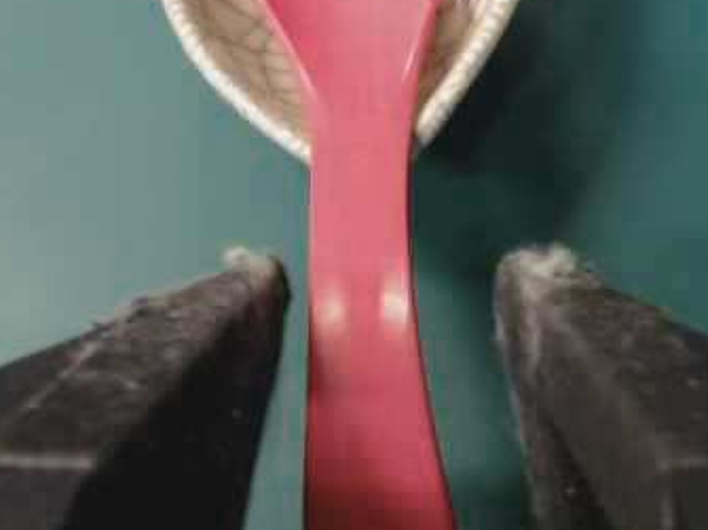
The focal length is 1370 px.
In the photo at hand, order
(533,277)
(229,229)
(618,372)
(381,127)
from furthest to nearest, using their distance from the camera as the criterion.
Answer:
(229,229) > (381,127) > (533,277) > (618,372)

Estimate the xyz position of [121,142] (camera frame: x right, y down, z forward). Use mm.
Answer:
(-39, -21, 232)

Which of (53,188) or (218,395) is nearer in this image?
(218,395)

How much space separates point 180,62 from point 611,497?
155 mm

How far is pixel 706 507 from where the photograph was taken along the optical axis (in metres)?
0.080

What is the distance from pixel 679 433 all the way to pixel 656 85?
0.439ft

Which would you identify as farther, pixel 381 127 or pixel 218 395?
pixel 381 127

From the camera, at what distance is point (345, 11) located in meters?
0.205

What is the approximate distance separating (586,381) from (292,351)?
0.104 metres

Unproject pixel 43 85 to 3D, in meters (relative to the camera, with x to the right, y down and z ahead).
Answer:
(-0.054, -0.031, 0.242)

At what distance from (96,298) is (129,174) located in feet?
0.077

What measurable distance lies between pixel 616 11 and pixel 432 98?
0.048 m

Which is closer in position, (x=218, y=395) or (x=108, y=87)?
(x=218, y=395)

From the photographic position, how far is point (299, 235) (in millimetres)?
216

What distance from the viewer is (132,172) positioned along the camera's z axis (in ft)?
0.751

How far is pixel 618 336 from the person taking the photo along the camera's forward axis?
4.59 inches

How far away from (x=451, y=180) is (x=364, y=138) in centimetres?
3.4

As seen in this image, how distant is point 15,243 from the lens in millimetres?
226

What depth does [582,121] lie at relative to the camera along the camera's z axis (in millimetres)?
216

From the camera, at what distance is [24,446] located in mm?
91

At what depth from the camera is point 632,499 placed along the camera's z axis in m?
0.094

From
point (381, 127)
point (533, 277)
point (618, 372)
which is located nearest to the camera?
point (618, 372)

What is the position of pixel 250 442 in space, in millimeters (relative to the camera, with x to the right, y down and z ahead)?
(-10, 17, 137)
